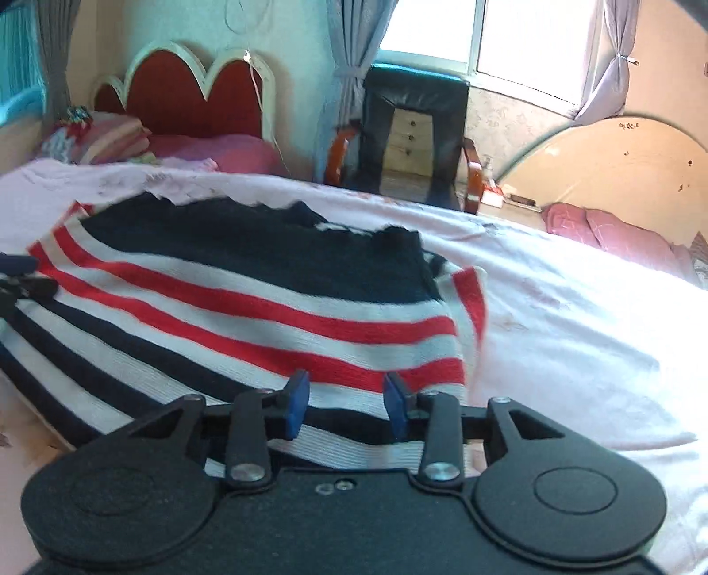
Question: Find the distance between pixel column 438, row 94 and the camera.
A: 63.5cm
B: 114.9cm
Answer: B

Question: Find the distance between pixel column 506, row 163 and the camera.
A: 67.7cm
B: 134.8cm
C: 268.7cm
Answer: B

Question: Find the distance between pixel column 470, row 292 and the camera.
A: 12.7cm
B: 3.4cm
C: 6.6cm
D: 24.3cm
Answer: D

Question: Find the distance between pixel column 305, row 38 and the camera.
A: 118.1cm
B: 250.5cm
C: 1126.3cm
D: 531.1cm
Answer: A

Question: Find the distance between pixel column 618, row 190 and the camera.
A: 66.3cm
B: 38.5cm
C: 114.2cm
D: 196.6cm
Answer: C

Question: Find the distance between pixel column 282, row 125 and the camera.
A: 149.4cm
B: 210.1cm
Answer: A

Question: How distant is pixel column 163, row 193 from pixel column 618, row 190?
A: 277.5cm
B: 423.3cm
C: 181.9cm
D: 119.3cm
Answer: C

